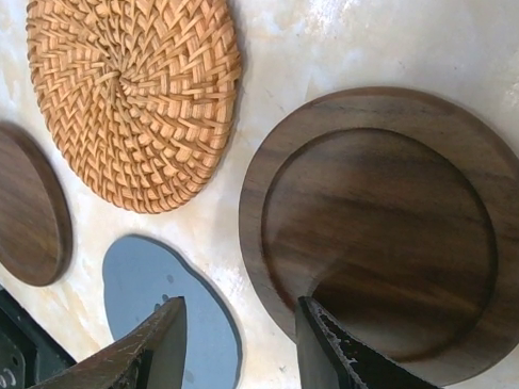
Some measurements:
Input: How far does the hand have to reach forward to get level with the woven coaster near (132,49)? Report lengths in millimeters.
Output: 73 millimeters
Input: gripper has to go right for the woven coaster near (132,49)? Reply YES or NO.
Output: NO
